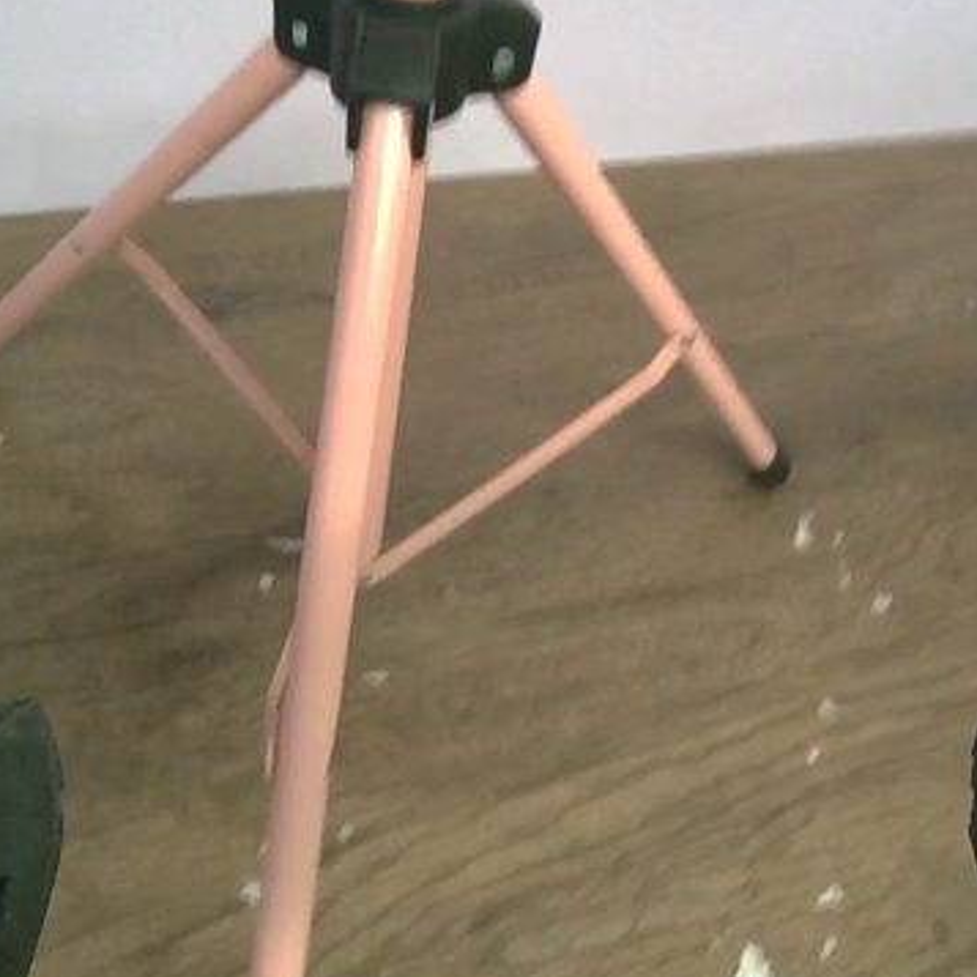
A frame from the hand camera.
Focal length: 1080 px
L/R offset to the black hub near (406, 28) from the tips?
2.3 cm left.
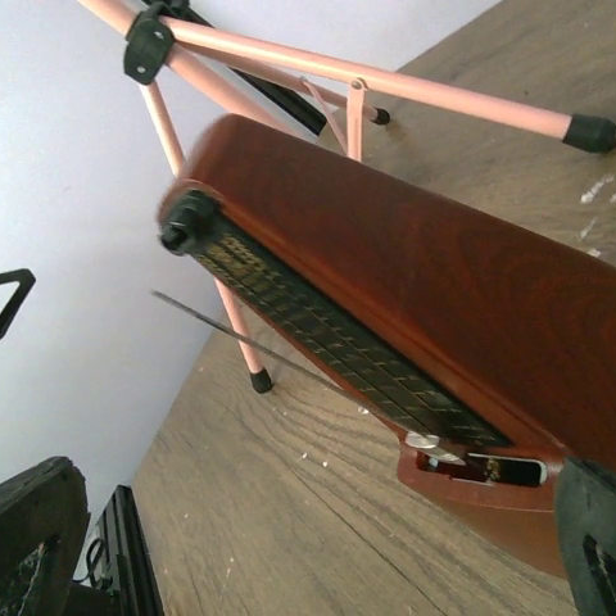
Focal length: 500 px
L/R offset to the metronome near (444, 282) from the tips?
3.4 cm right.
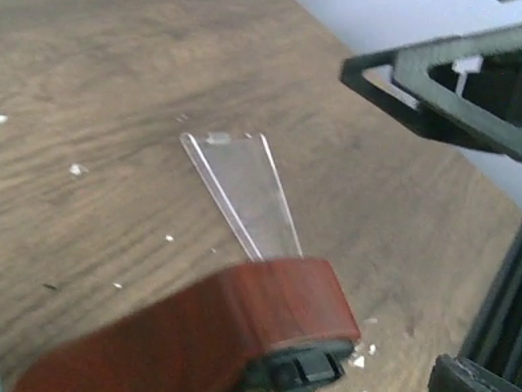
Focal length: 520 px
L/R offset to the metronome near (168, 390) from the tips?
1.3 cm left.
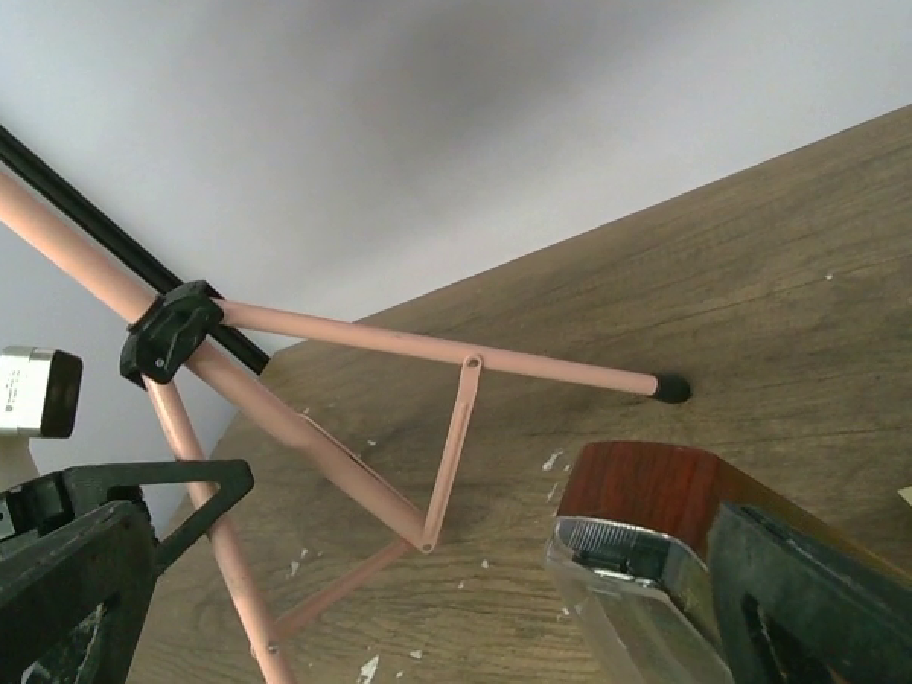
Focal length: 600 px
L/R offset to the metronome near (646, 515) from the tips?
5.0 cm right.
